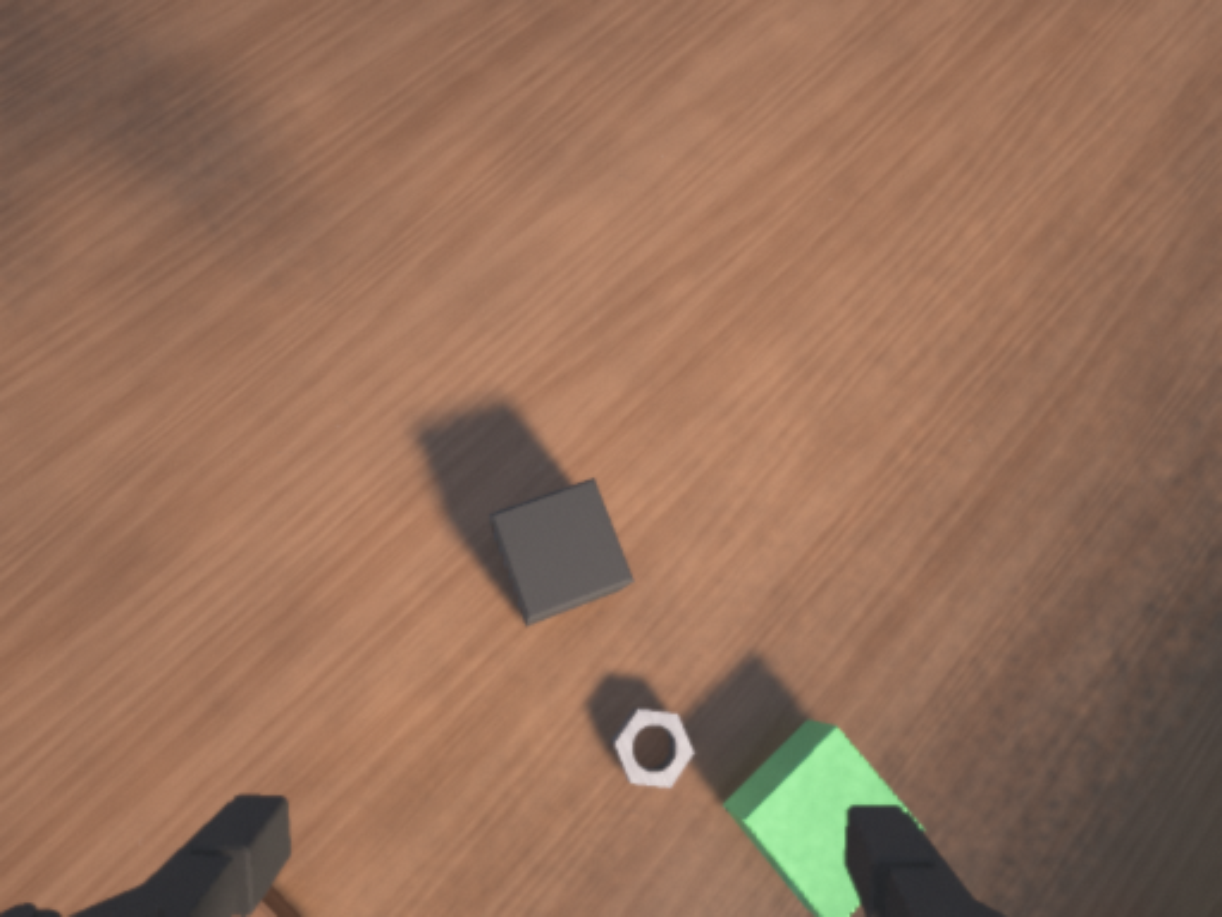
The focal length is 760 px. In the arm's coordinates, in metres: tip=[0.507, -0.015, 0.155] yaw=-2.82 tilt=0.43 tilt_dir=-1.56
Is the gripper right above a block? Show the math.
Block: at (559, 550)
Spot straight below the gripper: (539, 738)
Offset right in the picture ≈ 0.004 m
Offset up in the picture ≈ 0.066 m
Picture right, in the arm's axes = (cos(yaw), sin(yaw)) = (cos(-2.82), sin(-2.82)) = (-0.949, -0.316)
Picture up, in the arm's axes = (-sin(yaw), cos(yaw)) = (0.316, -0.949)
Move = offset right × picture right + offset up × picture up = 0.004 × (-0.949, -0.316) + 0.066 × (0.316, -0.949) = (0.017, -0.064) m
Goal = tip + move = (0.507, -0.015) + (0.017, -0.064) = (0.524, -0.079) m
Distance to move = √(0.017² + (-0.064)²) = 0.066 m
Lined up (within 0.02 m)? 0.066 ≥ 0.02, so no
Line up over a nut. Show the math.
Nut: at (674, 758)
Spot straight below the gripper: (539, 738)
Offset right in the picture ≈ 0.050 m
Offset up in the picture ≈ -0.005 m
Picture right, in the arm's axes = (cos(yaw), sin(yaw)) = (cos(-2.82), sin(-2.82)) = (-0.949, -0.316)
Picture up, in the arm's axes = (-sin(yaw), cos(yaw)) = (0.316, -0.949)
Move = offset right × picture right + offset up × picture up = 0.050 × (-0.949, -0.316) + (-0.005) × (0.316, -0.949) = (-0.049, -0.011) m
Goal = tip + move = (0.507, -0.015) + (-0.049, -0.011) = (0.458, -0.026) m
Distance to move = √((-0.049)² + (-0.011)²) = 0.050 m
Lined up before moving (within 0.02 m)? 0.050 ≥ 0.02, so no
